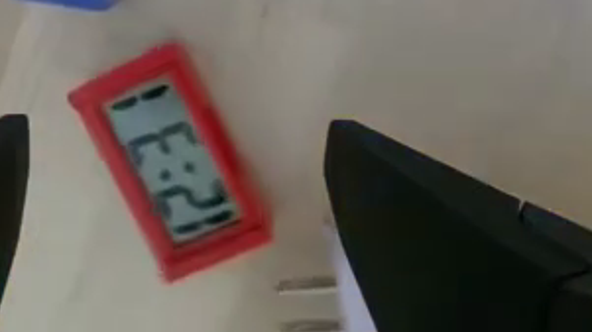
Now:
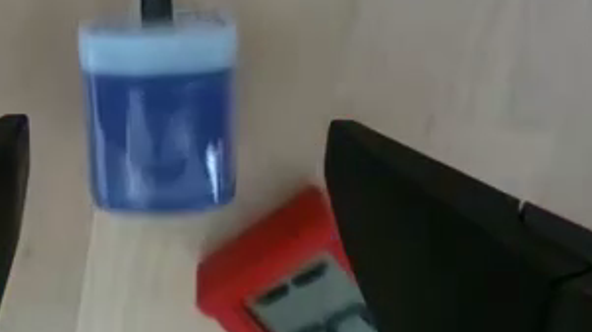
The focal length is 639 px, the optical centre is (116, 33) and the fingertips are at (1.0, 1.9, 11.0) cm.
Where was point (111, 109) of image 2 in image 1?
out of view
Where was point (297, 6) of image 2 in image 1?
out of view
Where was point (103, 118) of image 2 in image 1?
out of view
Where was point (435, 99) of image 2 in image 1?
out of view
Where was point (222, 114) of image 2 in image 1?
out of view
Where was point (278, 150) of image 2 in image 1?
[158, 7]
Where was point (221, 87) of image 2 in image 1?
out of view
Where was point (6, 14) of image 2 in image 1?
out of view
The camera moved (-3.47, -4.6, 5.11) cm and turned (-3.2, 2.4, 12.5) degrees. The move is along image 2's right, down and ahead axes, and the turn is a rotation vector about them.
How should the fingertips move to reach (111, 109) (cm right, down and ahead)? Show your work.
Same point in image 1: out of view, so can't triangulate
Depth by eye ≈ 11.3 cm
Right of the camera = (x - centre x) · depth / focal length = (111 - 116) · 11.3 / 639 = -0.1 cm
Down from the camera = (y - centre y) · depth / focal length = (109 - 33) · 11.3 / 639 = 1.3 cm
Offset = (right, down, depth) - fingertips = (-0.1, 1.3, 11.3) - (1.0, 1.9, 11.0) = (-1.1, -0.6, 0.3) cm
If I closed now, would that point be between the fingertips? maybe
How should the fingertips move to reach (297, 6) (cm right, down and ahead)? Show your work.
Same point in image 1: out of view, so can't triangulate
Depth by eye ≈ 13.4 cm
Right of the camera = (x - centre x) · depth / focal length = (297 - 116) · 13.4 / 639 = 3.8 cm
Down from the camera = (y - centre y) · depth / focal length = (6 - 33) · 13.4 / 639 = -0.6 cm
Offset = (right, down, depth) - fingertips = (3.8, -0.6, 13.4) - (1.0, 1.9, 11.0) = (2.8, -2.5, 2.4) cm
If I closed now, would that point be between the fingertips? no
